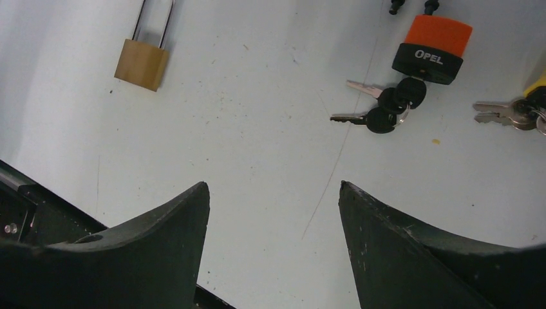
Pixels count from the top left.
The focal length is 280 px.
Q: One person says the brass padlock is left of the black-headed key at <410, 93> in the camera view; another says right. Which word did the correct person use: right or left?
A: Left.
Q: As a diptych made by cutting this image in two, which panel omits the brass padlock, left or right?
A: Right.
